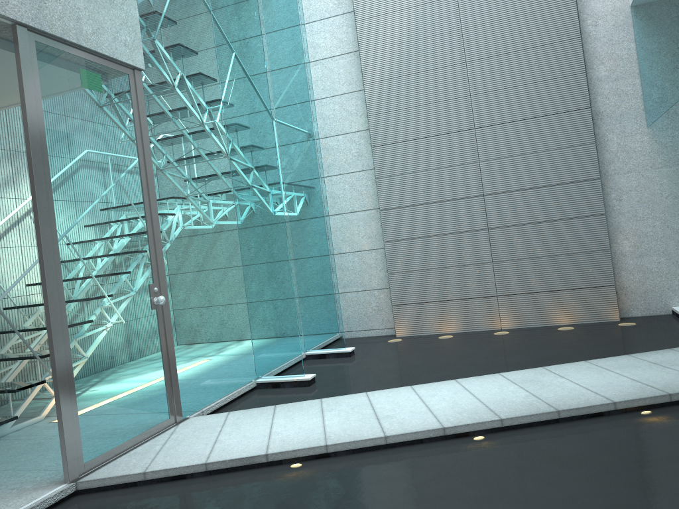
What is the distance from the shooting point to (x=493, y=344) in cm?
472

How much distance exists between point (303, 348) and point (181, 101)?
7.86ft

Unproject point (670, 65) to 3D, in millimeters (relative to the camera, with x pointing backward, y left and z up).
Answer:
(-4067, -2292, 1165)

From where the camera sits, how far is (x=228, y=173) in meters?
4.27

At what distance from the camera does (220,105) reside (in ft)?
14.1

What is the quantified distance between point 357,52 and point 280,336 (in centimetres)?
317

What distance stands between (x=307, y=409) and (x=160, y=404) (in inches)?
31.7

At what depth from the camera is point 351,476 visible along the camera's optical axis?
240cm

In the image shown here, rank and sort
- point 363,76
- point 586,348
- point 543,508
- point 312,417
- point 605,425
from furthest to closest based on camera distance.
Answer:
1. point 363,76
2. point 586,348
3. point 312,417
4. point 605,425
5. point 543,508

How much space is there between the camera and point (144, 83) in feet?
11.3

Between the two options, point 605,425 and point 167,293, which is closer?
point 605,425

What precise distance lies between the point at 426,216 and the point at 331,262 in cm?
111

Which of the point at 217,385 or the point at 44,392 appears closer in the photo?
the point at 217,385

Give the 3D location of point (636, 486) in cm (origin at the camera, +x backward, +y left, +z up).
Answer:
(-200, -101, -86)

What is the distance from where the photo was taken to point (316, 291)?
512cm

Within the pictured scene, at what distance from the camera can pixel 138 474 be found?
2587 millimetres

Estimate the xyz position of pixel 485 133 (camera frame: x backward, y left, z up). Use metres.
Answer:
(-5.39, -1.34, 0.92)

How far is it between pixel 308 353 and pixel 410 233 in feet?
4.96

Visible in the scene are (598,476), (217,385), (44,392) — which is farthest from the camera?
(44,392)

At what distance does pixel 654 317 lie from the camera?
502 centimetres

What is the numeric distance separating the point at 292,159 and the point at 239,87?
103 centimetres

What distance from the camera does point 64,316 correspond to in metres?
2.66

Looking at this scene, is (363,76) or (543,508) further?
(363,76)
